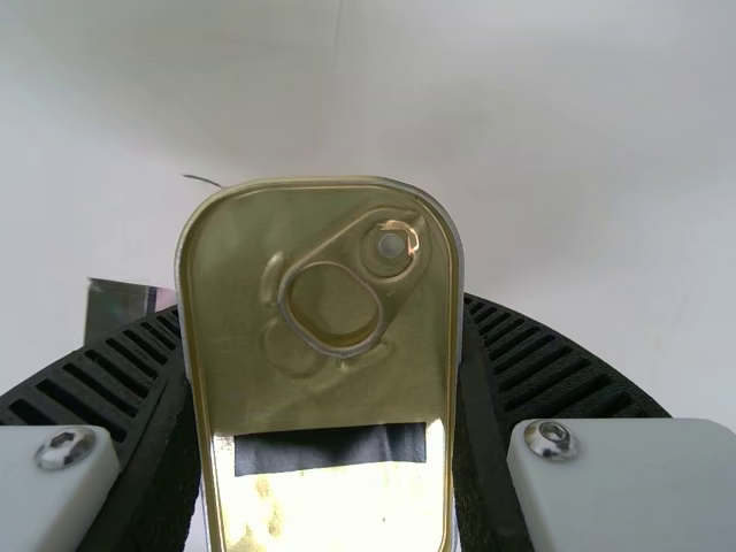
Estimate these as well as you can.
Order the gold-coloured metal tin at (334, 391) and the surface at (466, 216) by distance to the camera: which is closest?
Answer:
gold-coloured metal tin at (334, 391)
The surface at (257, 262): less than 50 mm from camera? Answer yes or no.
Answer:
no
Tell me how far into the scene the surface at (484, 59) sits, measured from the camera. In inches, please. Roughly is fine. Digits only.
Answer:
8
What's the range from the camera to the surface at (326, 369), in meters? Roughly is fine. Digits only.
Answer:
0.09
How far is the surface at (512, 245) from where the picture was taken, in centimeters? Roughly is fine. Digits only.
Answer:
23
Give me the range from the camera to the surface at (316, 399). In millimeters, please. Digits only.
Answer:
89
